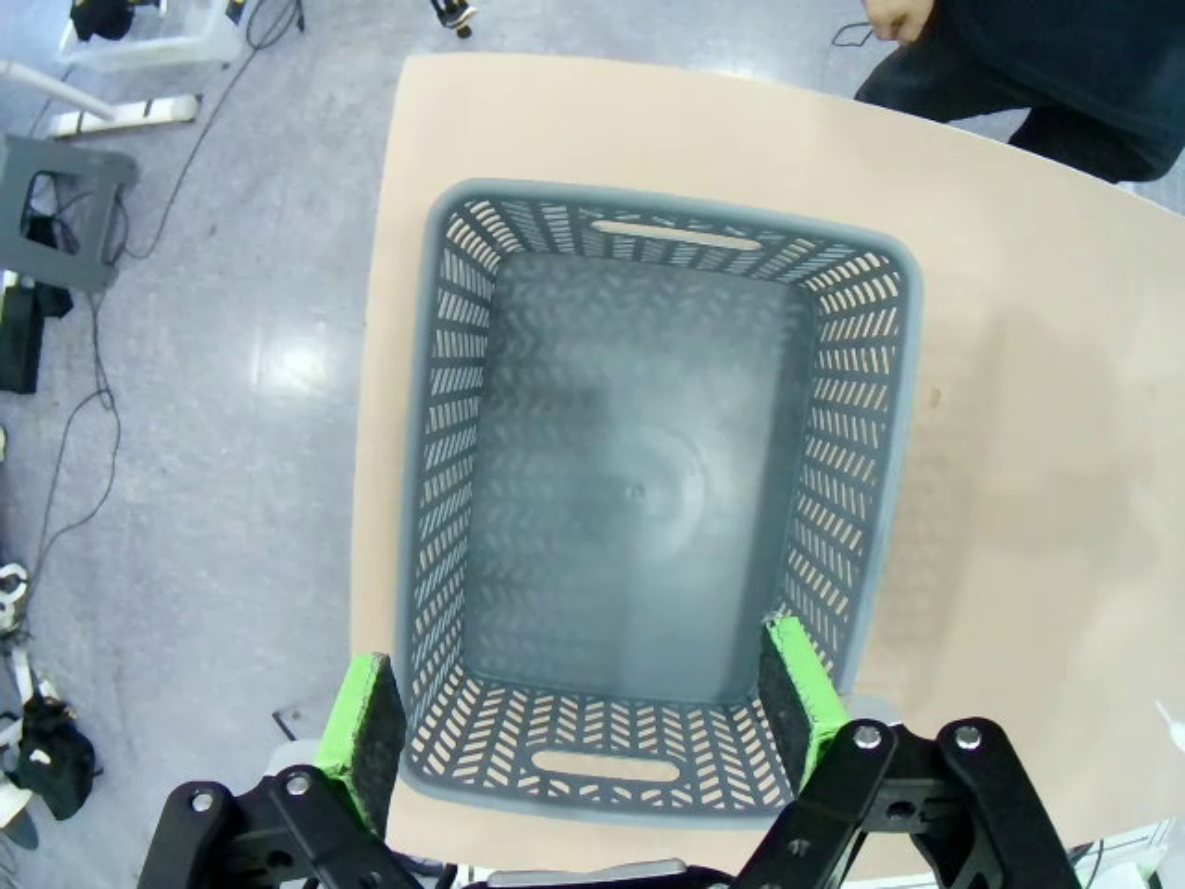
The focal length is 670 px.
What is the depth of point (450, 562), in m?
0.376
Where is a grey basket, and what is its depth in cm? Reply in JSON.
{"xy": [663, 384], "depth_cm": 40.1}
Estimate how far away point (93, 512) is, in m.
1.350
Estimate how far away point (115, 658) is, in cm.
140.4
